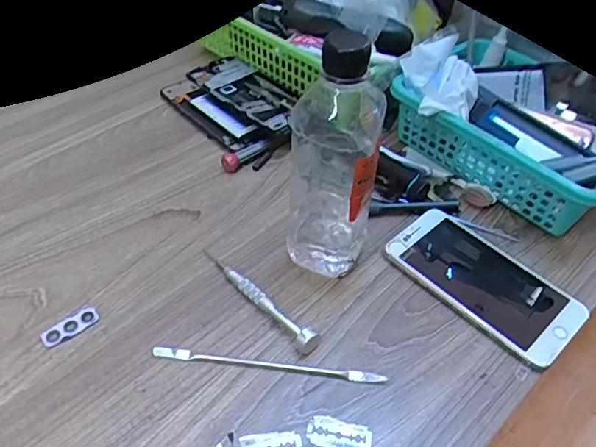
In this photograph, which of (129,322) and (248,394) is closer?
(248,394)

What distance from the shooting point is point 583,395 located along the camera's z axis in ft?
3.996

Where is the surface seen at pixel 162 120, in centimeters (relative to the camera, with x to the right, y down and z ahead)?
(-14.7, -11.2, 58.5)

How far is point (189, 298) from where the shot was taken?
0.430 metres

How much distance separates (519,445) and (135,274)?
98.9 centimetres

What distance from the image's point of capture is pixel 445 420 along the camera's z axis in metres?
0.368

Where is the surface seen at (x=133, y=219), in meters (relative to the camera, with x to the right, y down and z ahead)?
(-0.149, -0.004, 0.486)

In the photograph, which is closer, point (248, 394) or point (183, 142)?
point (248, 394)

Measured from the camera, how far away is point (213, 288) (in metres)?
0.436

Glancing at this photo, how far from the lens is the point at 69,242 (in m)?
0.465

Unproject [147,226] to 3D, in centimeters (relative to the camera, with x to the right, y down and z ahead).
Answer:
(-13.5, 0.2, 48.1)

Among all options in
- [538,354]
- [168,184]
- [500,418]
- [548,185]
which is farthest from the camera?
[168,184]

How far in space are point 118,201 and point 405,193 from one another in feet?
0.884

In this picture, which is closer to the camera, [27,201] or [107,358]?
[107,358]

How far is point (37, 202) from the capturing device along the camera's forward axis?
494 mm

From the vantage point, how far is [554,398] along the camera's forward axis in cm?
120.4

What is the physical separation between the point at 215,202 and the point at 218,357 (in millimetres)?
165

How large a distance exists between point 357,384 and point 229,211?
20.2 centimetres

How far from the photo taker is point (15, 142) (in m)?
0.547

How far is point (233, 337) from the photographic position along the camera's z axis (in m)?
0.406

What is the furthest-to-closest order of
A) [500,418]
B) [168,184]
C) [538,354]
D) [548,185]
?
[168,184], [548,185], [538,354], [500,418]

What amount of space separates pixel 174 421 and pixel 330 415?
10.6 cm

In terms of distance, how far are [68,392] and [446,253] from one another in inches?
27.22
